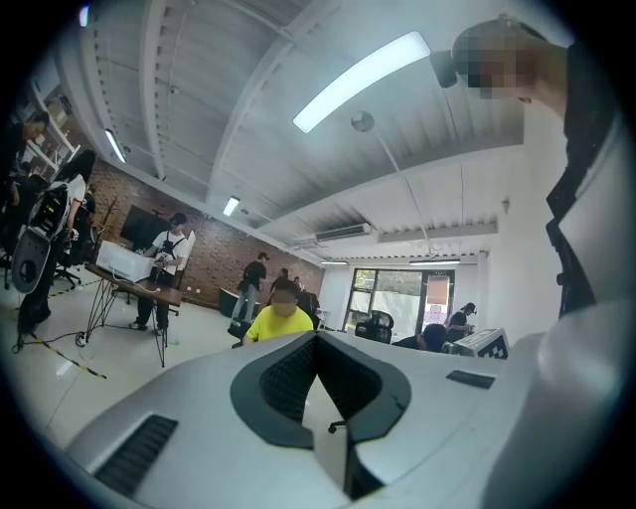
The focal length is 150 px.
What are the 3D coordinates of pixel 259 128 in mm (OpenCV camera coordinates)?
(-733, -1618, 1545)

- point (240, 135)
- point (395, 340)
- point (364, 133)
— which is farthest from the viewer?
point (395, 340)

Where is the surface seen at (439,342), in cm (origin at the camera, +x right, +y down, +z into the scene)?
(88.2, 63.4, 82.1)

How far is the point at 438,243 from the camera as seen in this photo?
3.070 meters

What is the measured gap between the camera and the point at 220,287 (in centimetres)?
382.7

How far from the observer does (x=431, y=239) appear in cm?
267.1

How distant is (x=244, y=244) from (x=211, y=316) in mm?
2291

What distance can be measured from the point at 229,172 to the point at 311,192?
1.662 m

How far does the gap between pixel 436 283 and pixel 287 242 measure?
5045 millimetres

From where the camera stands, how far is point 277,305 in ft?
3.518

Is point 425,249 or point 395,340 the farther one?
point 395,340

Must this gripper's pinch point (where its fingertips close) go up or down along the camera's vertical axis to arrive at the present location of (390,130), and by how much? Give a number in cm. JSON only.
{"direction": "up", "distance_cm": 138.4}

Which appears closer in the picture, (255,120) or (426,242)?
(255,120)

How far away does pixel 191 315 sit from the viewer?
250.3cm

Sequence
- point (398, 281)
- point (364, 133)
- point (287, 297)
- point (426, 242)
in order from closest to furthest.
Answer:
point (287, 297)
point (364, 133)
point (426, 242)
point (398, 281)

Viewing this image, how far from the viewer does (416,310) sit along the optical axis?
405.3 cm

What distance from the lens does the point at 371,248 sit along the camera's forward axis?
4.491 metres

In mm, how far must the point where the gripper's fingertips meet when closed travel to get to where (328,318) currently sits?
5736

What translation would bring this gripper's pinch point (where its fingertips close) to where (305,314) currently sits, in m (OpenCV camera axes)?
(-0.103, 0.447, 1.098)

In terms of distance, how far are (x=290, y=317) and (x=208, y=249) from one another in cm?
383.5

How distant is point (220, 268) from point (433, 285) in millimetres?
6369

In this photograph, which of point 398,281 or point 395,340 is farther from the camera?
point 398,281

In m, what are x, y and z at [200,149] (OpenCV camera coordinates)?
(-2.037, -1.836, 1.931)

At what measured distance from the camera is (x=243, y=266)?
4.336 m

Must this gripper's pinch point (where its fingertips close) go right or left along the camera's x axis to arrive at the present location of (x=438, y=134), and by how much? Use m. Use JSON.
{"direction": "right", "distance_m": 1.276}

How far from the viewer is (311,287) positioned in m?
6.035

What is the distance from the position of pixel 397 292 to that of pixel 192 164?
6.571 meters
